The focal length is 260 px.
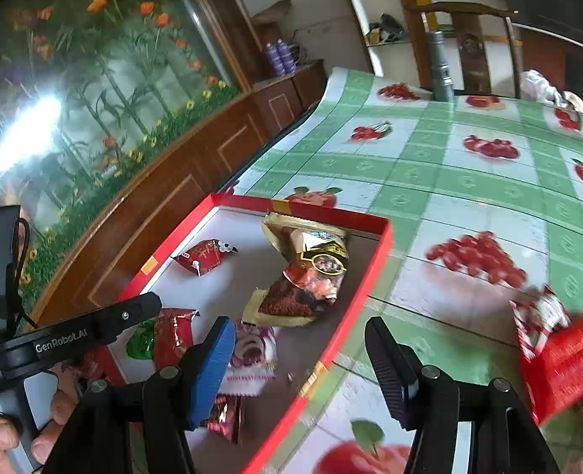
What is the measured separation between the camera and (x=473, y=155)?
26.7cm

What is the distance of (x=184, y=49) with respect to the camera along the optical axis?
0.949 metres

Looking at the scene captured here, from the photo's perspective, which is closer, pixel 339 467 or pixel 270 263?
pixel 339 467

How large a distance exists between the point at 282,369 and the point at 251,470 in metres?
0.081

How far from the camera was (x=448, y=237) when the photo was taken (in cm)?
20.3

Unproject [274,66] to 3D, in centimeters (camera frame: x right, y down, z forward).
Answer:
(-10.2, -97.4, 125.1)

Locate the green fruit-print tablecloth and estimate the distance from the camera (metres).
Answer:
(471, 170), 0.250 metres

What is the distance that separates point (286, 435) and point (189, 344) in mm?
121

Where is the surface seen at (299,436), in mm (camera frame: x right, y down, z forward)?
(4, 134, 138)

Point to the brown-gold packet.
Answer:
(307, 274)

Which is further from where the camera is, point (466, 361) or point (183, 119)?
point (183, 119)

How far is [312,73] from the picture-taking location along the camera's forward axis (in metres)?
1.351

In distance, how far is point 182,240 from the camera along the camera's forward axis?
33.4cm

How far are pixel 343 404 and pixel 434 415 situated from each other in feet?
0.376

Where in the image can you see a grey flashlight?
(440, 67)

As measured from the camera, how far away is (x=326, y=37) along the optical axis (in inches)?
49.74

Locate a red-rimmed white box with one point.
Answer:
(381, 238)

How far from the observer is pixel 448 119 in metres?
0.349

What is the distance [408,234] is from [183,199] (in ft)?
3.299

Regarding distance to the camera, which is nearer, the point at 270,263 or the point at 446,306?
the point at 446,306

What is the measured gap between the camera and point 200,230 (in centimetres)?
34.4
